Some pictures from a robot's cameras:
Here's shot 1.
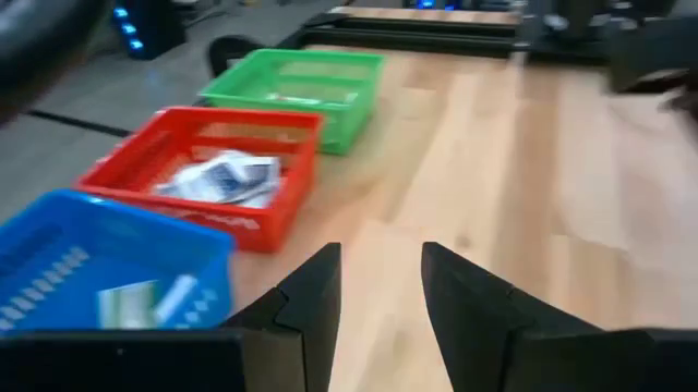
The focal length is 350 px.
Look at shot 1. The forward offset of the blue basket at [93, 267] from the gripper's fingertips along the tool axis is 0.127 m.
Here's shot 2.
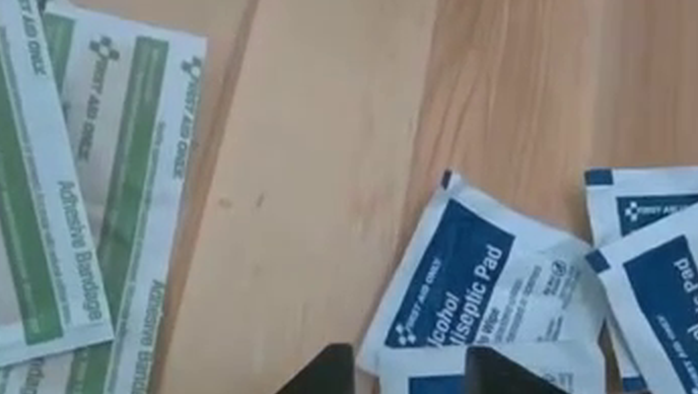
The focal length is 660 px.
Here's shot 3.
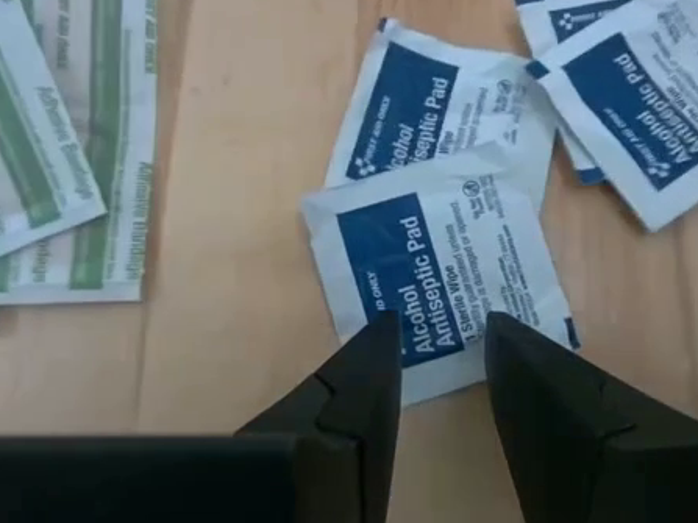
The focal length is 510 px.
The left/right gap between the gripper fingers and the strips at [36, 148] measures 0.095 m left.
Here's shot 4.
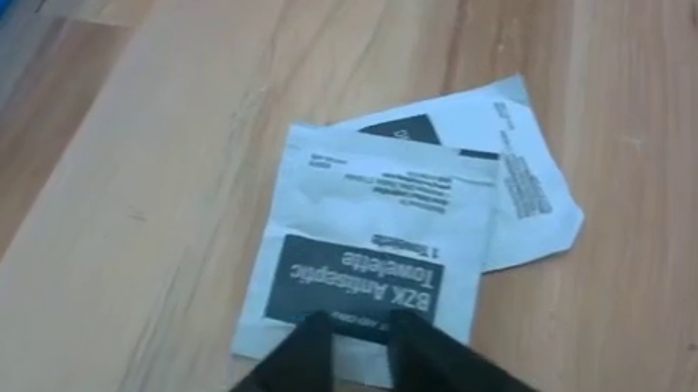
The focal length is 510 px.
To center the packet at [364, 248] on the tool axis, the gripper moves 0.001 m left and 0.022 m up.
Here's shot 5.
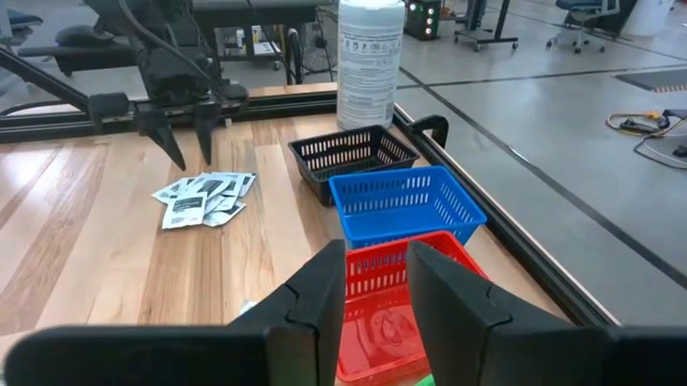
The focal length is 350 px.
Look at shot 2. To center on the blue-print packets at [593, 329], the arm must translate right.
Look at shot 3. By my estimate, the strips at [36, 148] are 0.118 m from the camera.
